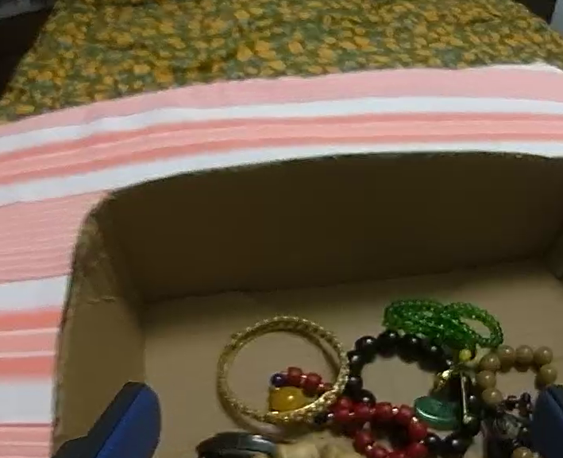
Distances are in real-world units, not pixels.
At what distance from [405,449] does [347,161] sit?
141mm

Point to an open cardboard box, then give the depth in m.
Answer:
(348, 163), 0.232 m

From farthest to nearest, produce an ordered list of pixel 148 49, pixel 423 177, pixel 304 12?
pixel 304 12 → pixel 148 49 → pixel 423 177

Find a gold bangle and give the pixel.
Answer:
(285, 372)

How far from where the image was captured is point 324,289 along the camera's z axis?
29.0 centimetres

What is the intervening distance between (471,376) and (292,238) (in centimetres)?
12.2

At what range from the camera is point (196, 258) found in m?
0.260

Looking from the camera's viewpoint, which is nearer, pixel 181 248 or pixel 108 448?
pixel 108 448

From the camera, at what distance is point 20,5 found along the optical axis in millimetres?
1743

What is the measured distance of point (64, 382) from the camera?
164 millimetres

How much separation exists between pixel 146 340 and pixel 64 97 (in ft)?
3.171

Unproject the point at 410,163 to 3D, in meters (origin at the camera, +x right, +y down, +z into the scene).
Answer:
(0.064, -0.033, 0.237)

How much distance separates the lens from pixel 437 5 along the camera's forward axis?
5.188 ft

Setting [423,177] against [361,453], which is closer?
[361,453]

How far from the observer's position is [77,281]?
195 millimetres

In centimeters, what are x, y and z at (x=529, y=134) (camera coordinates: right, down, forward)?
(24.1, -9.6, 43.3)

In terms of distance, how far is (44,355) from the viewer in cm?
26.2

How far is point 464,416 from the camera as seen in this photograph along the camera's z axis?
0.218m

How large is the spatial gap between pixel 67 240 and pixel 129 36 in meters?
1.209
